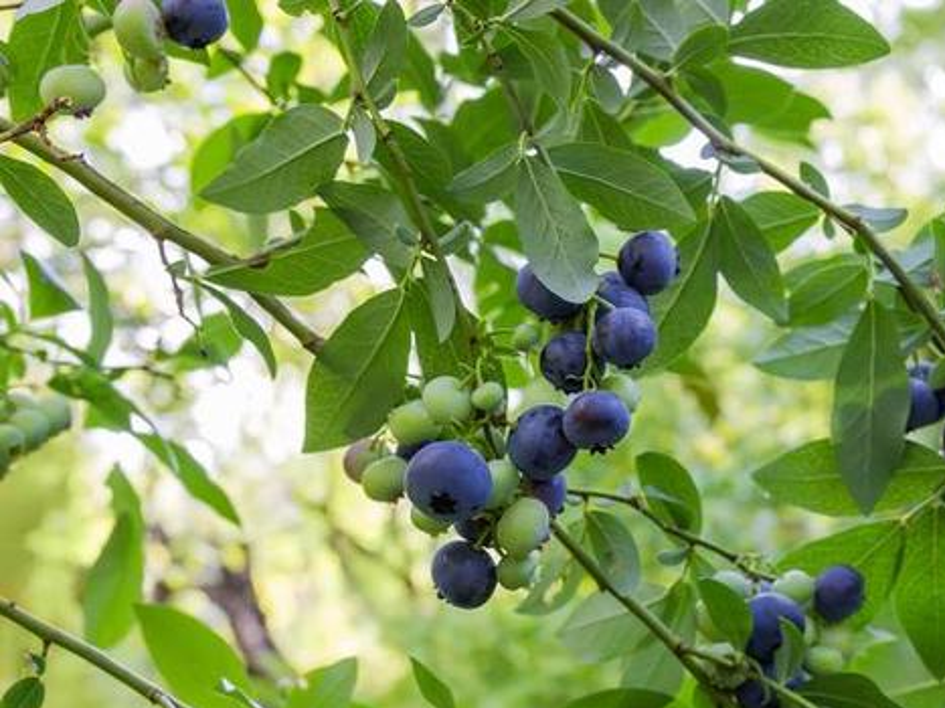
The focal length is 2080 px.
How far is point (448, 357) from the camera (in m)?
0.392
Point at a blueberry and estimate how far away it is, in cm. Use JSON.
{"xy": [448, 480], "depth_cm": 35.5}
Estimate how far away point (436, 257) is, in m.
0.377
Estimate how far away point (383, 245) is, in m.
0.383
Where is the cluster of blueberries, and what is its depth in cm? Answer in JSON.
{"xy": [539, 439], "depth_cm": 36.8}
